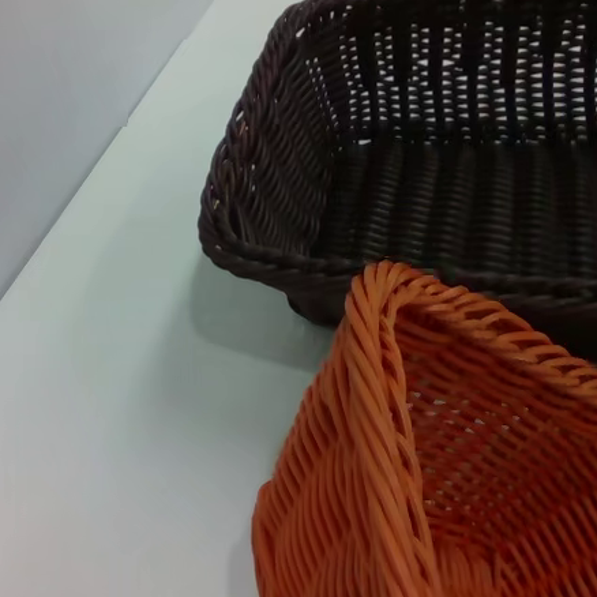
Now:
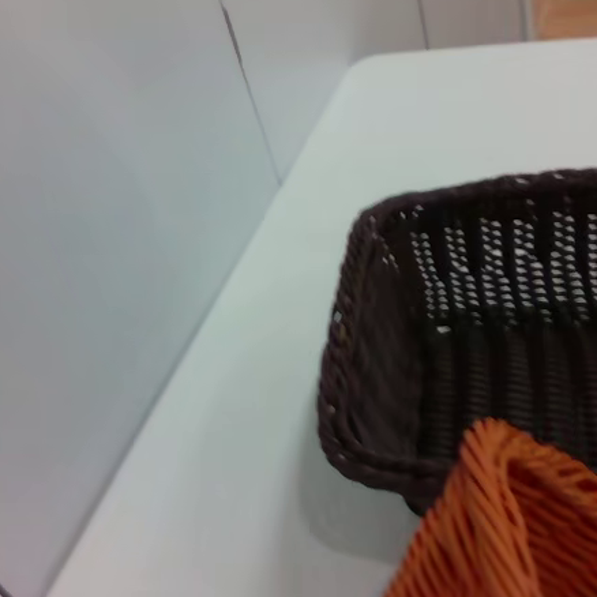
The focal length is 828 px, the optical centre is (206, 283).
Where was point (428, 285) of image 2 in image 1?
[353, 94]
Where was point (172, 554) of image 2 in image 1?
[65, 339]
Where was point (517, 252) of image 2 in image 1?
[444, 63]
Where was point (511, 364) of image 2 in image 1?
[422, 179]
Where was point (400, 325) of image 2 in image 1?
[317, 133]
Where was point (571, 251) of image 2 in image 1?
[498, 65]
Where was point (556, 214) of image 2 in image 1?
[488, 24]
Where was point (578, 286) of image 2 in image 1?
[502, 103]
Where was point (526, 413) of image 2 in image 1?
[425, 225]
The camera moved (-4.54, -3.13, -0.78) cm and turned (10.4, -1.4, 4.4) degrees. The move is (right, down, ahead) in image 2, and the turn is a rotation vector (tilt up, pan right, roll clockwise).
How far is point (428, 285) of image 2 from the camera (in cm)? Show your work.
Match in image 1: (353, 94)
Lens distortion: small
With the camera's turn undone = (353, 94) rotated by (-10.4, 1.4, -4.4) degrees = (361, 236)
Parallax in x = 361 − 428 = -67 px
Pixels from centre = 361 − 206 = 155 px
Depth = (focal length × move right − pixels from centre × move ahead) ÷ parallax = (828 × (-4.54) − 155 × (-0.78)) ÷ (-67) = (-3759.12 − (-120.9)) ÷ (-67) = -3638.22 ÷ (-67) = 54.3 cm
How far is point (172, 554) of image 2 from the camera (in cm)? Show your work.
Match in image 1: (65, 339)
Lens distortion: small
With the camera's turn undone = (65, 339) rotated by (-10.4, 1.4, -4.4) degrees = (93, 503)
Parallax in x = 93 − 172 = -79 px
Pixels from centre = 93 − 206 = -113 px
Depth = (focal length × move right − pixels from centre × move ahead) ÷ parallax = (828 × (-4.54) − (-113) × (-0.78)) ÷ (-79) = (-3759.12 − 88.14) ÷ (-79) = -3847.26 ÷ (-79) = 48.7 cm
